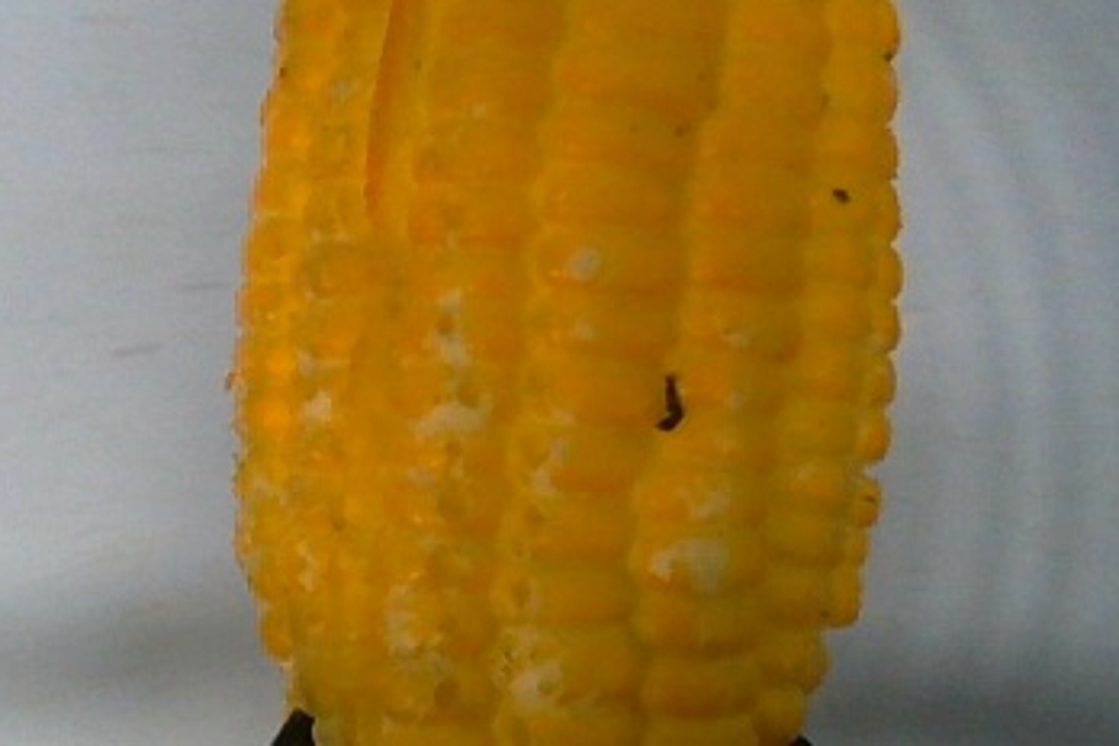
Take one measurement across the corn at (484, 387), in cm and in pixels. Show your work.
True size: about 4.3 cm
Endpoints: (236, 387), (889, 387)
Apparent size = 889 - 236 = 653 px
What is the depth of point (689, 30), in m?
0.08
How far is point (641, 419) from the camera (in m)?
0.07
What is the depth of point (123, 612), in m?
0.15
